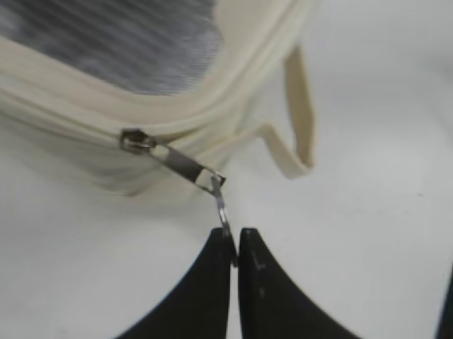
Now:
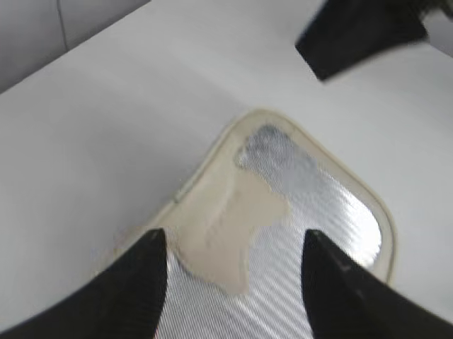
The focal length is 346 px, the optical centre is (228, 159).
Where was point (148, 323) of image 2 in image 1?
on the gripper
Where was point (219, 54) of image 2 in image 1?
out of view
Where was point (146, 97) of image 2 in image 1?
out of view
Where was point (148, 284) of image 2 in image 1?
on the gripper
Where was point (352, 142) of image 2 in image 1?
out of view
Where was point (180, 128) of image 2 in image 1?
out of view
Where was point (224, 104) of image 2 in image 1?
out of view
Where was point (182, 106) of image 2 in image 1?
out of view
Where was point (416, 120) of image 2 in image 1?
out of view
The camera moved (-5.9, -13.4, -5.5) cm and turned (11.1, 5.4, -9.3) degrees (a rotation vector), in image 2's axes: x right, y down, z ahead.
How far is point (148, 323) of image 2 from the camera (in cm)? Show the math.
In image 1: it moves with the camera, so can't triangulate
Depth by eye ≈ 9.8 cm
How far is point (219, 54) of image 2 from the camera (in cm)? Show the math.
In image 1: out of view, so can't triangulate
Depth by eye ≈ 40.3 cm
